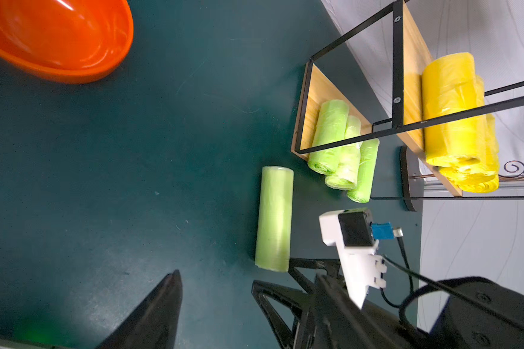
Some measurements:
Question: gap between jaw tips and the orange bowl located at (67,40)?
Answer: 0.262 meters

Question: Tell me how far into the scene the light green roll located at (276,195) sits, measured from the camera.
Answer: 0.290 meters

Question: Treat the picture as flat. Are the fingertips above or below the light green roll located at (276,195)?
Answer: below

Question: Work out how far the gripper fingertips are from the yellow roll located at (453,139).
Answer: 0.288 meters

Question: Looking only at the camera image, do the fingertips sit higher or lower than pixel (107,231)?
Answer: lower

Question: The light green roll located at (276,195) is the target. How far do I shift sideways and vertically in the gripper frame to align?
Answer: right 0.040 meters / down 0.070 meters

